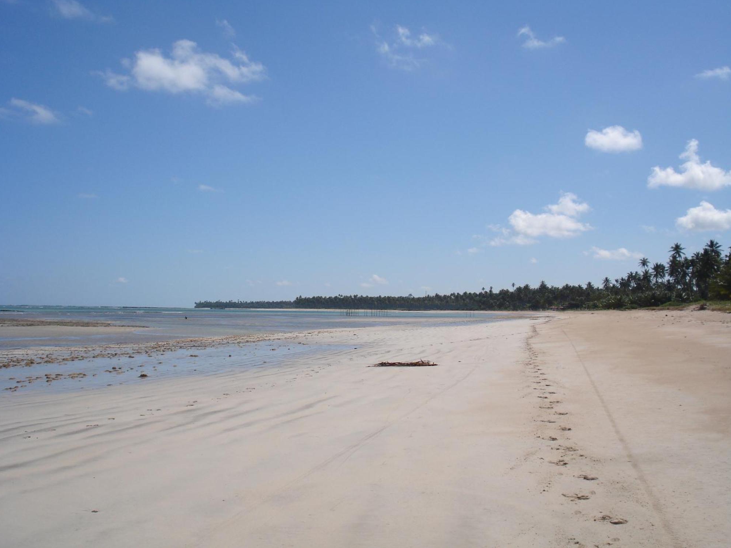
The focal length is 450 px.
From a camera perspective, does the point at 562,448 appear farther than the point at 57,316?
No

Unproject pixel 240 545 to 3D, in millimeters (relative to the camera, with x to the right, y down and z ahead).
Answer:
(-999, 2176, 3593)

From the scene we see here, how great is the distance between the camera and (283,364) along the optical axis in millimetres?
16140

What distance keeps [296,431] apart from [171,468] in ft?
6.46

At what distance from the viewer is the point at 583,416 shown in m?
7.21

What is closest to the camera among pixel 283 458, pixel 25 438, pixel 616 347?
pixel 283 458

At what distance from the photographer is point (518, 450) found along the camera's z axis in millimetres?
5718

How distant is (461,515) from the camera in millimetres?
4007

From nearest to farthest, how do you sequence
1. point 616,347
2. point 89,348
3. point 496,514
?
point 496,514
point 616,347
point 89,348

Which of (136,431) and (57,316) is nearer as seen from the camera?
(136,431)

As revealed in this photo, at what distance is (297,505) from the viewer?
14.0 ft

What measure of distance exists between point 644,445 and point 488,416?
2366mm

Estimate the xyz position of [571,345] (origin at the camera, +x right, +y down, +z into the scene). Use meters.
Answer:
(8.96, 3.14, 19.51)

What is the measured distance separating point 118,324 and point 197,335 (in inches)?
902

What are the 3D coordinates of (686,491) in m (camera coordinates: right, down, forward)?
(3.03, 2.06, 4.25)

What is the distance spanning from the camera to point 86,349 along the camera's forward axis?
869 inches

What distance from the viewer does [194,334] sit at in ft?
114

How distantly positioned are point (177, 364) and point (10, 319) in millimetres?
60423

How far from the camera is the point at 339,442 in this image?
20.6 feet

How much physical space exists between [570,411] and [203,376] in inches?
395

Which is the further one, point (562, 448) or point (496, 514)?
point (562, 448)

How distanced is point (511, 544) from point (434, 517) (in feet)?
2.36

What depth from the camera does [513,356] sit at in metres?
16.6
